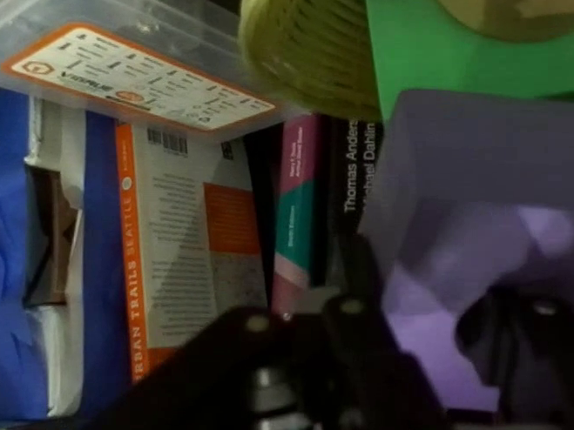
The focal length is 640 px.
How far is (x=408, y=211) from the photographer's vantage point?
126 millimetres

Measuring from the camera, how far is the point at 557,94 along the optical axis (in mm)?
194

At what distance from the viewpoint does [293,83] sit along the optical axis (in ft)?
0.78

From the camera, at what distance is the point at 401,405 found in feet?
0.30

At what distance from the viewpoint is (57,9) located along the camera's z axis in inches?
9.48

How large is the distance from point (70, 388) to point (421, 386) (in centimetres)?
27.0

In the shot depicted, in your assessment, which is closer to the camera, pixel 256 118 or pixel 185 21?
pixel 185 21

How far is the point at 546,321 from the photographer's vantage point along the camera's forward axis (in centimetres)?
12.2

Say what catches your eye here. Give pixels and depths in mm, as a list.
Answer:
- purple block (568, 173): 128 mm

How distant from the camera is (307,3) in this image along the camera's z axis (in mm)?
228

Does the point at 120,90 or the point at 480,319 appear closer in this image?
the point at 480,319

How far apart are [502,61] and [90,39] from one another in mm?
165

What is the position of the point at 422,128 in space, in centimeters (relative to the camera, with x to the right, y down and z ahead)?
(2.9, -1.9, 13.8)

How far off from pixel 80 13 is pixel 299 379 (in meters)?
0.19

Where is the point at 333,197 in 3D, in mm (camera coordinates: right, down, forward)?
(25, -10, 340)

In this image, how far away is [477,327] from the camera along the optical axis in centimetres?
14.9

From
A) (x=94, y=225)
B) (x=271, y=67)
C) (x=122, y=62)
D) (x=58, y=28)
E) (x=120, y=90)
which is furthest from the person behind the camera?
(x=94, y=225)

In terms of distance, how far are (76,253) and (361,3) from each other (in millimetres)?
198
